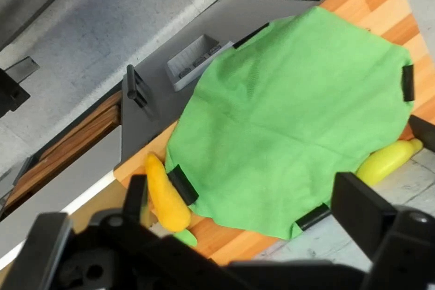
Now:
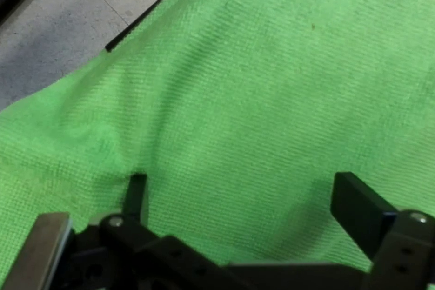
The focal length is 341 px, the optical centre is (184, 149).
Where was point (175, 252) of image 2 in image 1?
on the gripper
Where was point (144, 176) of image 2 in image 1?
on the gripper
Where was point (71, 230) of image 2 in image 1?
on the gripper
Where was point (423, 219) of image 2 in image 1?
on the gripper
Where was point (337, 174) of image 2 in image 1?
on the gripper
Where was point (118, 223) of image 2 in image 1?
on the gripper
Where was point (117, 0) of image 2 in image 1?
out of view
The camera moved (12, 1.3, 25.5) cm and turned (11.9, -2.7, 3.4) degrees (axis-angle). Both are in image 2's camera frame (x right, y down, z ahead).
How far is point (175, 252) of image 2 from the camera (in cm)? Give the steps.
Same point in image 1: it moves with the camera, so can't triangulate
Depth by eye ≈ 9.1 cm
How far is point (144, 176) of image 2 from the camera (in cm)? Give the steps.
Same point in image 1: it moves with the camera, so can't triangulate
Depth by eye ≈ 15.0 cm
